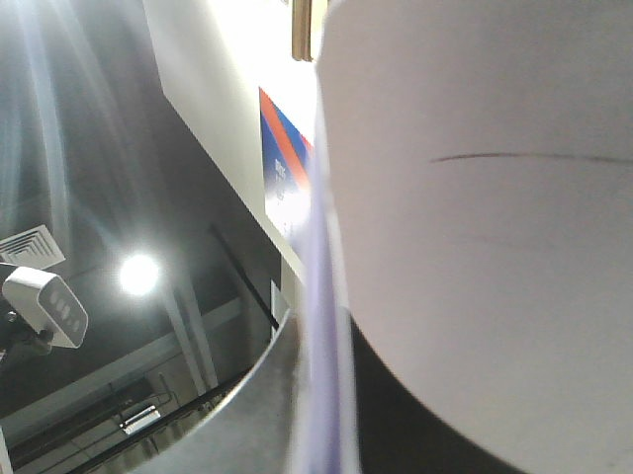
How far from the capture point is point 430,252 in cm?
15.0

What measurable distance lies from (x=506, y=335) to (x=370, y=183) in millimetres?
61

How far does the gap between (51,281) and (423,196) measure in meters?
0.324

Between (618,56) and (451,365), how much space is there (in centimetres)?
9.7

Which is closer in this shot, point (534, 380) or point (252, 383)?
point (252, 383)

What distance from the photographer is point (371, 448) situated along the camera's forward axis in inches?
2.50

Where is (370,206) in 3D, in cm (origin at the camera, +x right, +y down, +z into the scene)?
(1.7, -0.4, 15.5)

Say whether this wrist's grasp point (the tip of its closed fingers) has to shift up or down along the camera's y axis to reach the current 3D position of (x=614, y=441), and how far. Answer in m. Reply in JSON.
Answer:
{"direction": "down", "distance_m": 0.033}

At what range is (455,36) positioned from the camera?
126mm

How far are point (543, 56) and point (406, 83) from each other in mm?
34

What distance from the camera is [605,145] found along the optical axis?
0.402 ft

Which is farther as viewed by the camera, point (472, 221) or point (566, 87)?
point (472, 221)

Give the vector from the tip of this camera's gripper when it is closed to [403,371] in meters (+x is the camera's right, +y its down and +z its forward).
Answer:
(0.028, 0.021, 0.043)

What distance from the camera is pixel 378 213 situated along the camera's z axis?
0.505 ft

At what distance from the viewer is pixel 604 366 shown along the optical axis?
0.137 meters

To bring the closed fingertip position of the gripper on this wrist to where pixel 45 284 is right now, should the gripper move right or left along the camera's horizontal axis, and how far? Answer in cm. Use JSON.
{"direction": "left", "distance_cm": 19.9}

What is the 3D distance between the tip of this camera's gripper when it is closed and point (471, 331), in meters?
0.056

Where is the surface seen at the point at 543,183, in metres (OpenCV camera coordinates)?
(0.061, -0.010, 0.134)

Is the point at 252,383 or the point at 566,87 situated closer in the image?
the point at 252,383

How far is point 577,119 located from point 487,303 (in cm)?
5.7

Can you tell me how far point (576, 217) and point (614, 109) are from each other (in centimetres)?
3.0

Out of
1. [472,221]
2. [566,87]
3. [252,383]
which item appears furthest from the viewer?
[472,221]

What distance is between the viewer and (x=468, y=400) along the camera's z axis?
6.05 inches

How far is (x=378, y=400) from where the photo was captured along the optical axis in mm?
77

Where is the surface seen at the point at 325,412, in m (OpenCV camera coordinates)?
(0.002, 0.038, 0.096)

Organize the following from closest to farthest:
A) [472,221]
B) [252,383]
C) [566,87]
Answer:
1. [252,383]
2. [566,87]
3. [472,221]

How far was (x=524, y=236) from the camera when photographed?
14.0 centimetres
